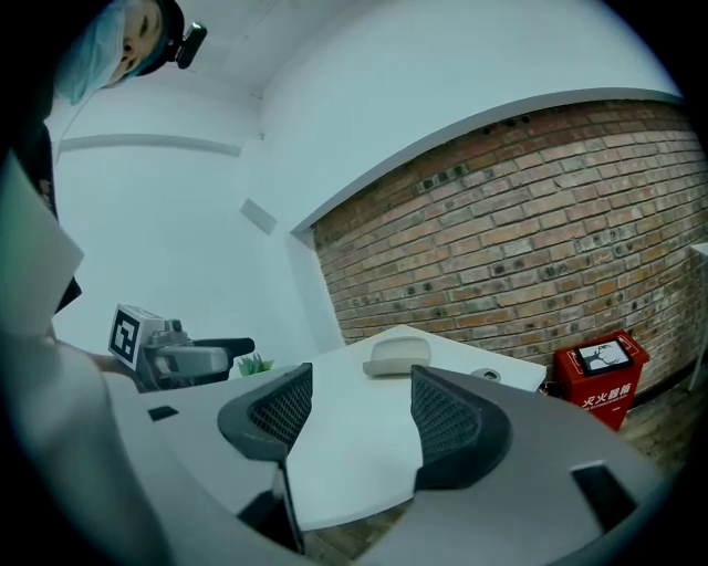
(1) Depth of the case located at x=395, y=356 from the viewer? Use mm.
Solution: 370
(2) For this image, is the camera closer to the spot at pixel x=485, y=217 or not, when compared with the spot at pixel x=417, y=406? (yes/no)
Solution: no
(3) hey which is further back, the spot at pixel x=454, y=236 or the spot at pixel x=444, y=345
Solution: spot at pixel x=454, y=236
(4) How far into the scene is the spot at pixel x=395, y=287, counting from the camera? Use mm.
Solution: 771
